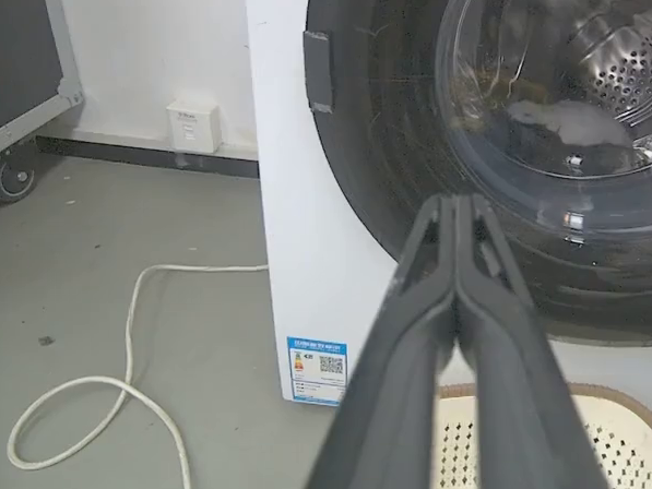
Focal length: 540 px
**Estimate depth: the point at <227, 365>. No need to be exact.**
Around 32 in.

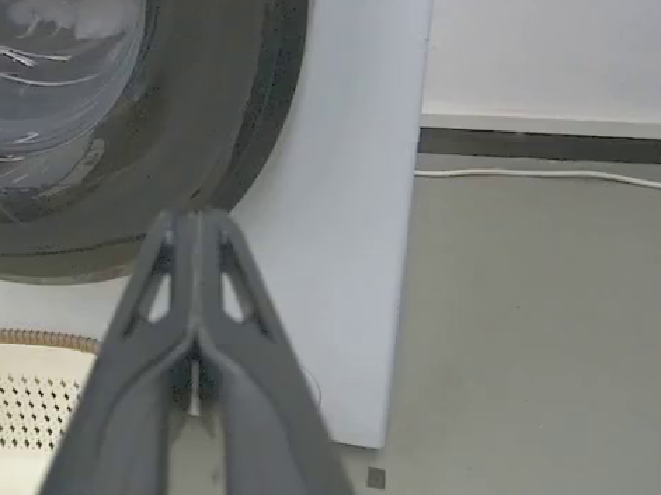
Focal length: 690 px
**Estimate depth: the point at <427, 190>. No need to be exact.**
Around 40 in.

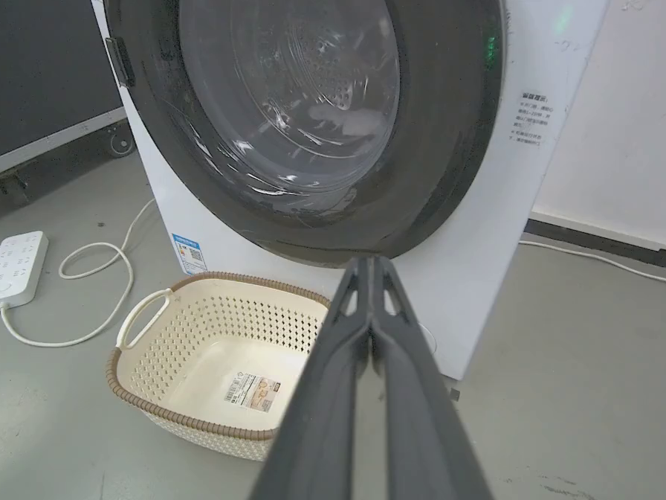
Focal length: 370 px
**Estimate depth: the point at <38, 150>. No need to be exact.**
Around 41 in.

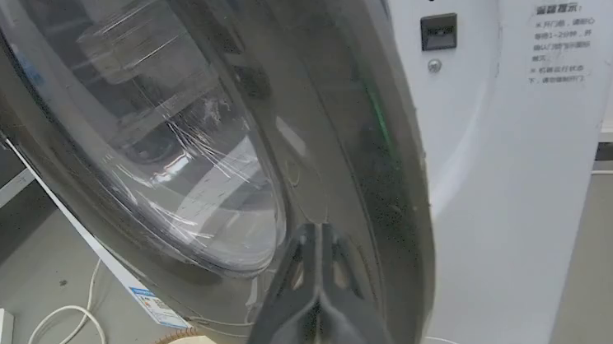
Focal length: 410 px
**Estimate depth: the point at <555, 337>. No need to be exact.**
Around 22 in.

